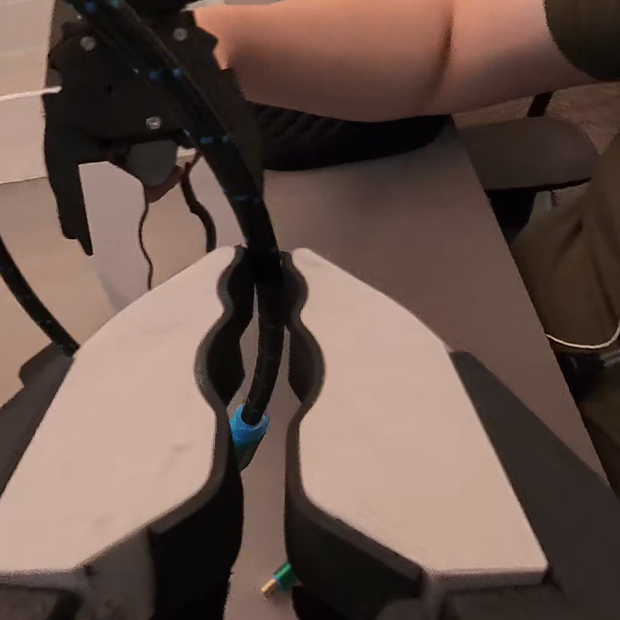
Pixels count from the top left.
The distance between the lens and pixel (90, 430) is 8cm.
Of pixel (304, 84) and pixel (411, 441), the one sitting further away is pixel (304, 84).
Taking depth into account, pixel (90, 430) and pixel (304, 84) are 37cm apart.
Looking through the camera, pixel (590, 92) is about 151cm away.
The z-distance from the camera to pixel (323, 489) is 7cm.
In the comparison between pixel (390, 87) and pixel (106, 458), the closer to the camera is pixel (106, 458).
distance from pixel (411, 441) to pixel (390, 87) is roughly 40cm
